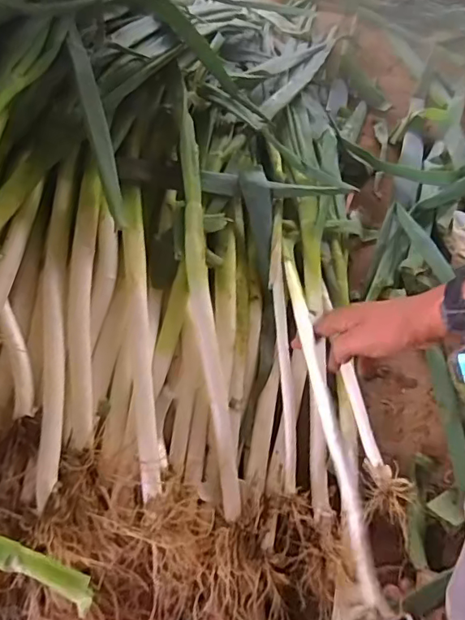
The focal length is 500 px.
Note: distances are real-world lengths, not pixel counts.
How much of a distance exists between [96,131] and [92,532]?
42.4 centimetres

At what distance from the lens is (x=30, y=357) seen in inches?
22.13

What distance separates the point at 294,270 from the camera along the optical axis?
0.661 metres

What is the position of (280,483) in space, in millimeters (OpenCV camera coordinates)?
(54, 187, 621)

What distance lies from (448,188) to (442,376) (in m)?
0.298

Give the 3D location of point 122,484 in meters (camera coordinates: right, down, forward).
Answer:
(-0.107, 0.162, 0.539)

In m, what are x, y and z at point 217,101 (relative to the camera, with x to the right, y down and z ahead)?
(-0.024, -0.321, 0.728)

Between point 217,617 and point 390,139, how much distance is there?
733mm

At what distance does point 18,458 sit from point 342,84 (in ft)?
2.685

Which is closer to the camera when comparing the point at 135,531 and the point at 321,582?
the point at 135,531

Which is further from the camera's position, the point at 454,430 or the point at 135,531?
the point at 454,430

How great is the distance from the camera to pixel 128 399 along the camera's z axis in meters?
0.578

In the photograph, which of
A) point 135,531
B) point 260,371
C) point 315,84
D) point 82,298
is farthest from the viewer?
point 315,84

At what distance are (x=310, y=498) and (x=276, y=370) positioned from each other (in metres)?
0.143

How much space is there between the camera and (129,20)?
0.708 meters

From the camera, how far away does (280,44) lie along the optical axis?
0.951 m

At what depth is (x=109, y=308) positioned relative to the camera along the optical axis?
59.8cm

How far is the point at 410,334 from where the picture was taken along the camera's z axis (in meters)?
0.513

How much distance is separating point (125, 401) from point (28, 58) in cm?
40.2

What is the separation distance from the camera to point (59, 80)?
23.38 inches

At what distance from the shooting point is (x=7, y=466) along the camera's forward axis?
0.526 metres

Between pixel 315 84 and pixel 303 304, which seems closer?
pixel 303 304

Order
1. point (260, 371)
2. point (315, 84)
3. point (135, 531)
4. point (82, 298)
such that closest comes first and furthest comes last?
point (135, 531)
point (82, 298)
point (260, 371)
point (315, 84)
